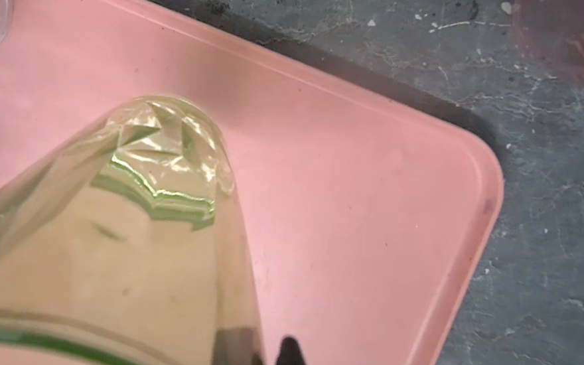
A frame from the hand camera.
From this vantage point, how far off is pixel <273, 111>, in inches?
Roughly 10.2 in
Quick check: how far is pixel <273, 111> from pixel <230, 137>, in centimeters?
Roughly 2.9 cm
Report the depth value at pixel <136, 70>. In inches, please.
Roughly 9.8 in
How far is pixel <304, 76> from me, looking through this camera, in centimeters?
Roughly 24.9 cm
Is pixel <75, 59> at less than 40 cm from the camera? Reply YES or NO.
YES
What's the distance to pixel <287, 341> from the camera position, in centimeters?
Roughly 10.1 cm
